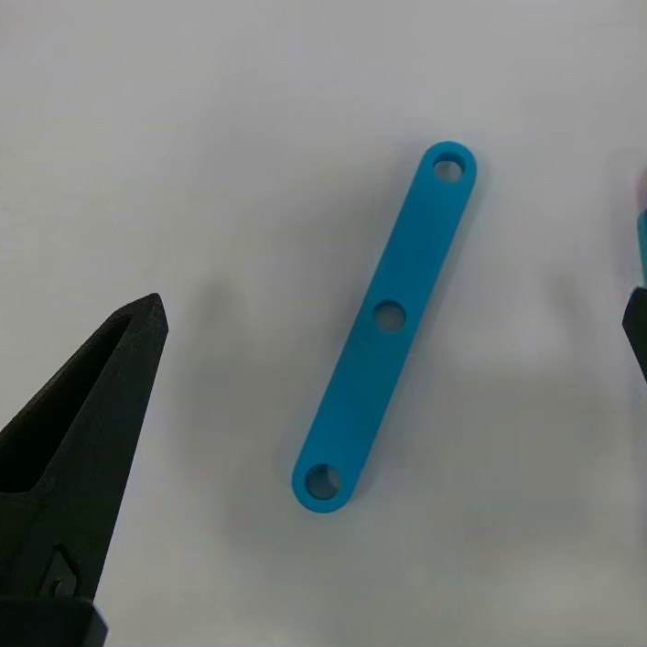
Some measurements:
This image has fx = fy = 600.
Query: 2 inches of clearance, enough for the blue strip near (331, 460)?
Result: Yep.
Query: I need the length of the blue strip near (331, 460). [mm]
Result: Estimated 118 millimetres.
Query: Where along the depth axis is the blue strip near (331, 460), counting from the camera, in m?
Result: I'd estimate 0.166 metres.
